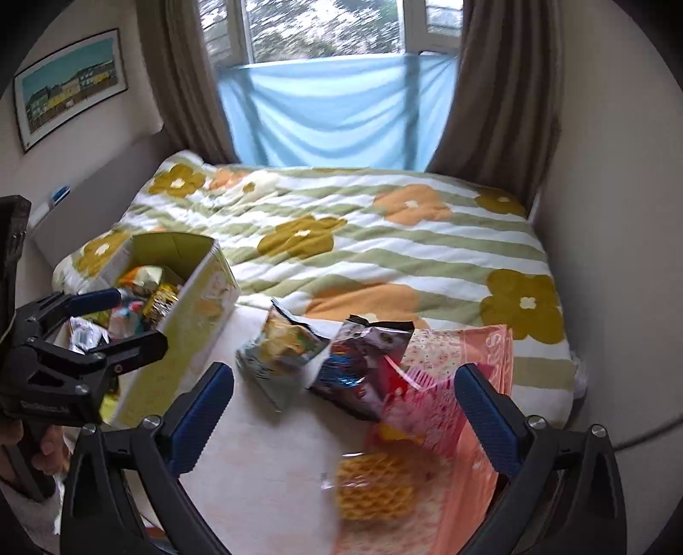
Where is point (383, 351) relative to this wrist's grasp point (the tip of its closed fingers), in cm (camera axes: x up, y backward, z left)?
(-2.7, -13.4, -4.3)

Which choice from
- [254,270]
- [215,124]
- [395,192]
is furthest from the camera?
[215,124]

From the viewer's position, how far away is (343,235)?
2.538ft

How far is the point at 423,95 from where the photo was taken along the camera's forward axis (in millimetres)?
957

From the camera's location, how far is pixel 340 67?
0.933 m

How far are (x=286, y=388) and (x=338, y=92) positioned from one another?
132.5 cm

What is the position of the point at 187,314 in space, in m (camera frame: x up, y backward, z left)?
(-0.029, -0.285, 0.190)

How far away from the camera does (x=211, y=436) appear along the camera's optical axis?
0.267 metres

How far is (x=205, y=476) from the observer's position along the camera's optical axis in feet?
0.754

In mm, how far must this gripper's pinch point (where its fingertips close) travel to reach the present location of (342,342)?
147

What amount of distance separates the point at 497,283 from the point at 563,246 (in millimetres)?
435

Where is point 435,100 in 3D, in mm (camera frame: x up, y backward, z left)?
(914, -958, -458)

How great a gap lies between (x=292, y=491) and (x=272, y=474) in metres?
0.030

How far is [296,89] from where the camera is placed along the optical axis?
3.426 ft

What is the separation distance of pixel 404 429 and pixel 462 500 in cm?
11.7

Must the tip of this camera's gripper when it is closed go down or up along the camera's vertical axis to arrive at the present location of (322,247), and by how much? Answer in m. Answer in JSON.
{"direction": "up", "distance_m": 0.160}

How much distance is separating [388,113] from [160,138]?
1.282 m

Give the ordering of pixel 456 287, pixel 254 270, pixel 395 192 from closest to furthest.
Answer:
pixel 456 287 < pixel 254 270 < pixel 395 192

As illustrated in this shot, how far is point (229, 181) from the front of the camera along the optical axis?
1.091 meters

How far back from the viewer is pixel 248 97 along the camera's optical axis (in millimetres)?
1089

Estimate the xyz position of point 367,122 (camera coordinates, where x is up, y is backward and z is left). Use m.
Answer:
(0.842, -1.117, -0.134)

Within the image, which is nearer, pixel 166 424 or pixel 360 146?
pixel 166 424

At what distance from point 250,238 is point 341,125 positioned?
808 millimetres

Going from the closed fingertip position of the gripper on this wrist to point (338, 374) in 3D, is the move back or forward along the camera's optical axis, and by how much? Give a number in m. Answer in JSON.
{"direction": "forward", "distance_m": 0.129}

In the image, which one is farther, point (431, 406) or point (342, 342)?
point (342, 342)

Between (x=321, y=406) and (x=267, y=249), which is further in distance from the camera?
(x=267, y=249)

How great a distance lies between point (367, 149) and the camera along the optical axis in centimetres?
121.8
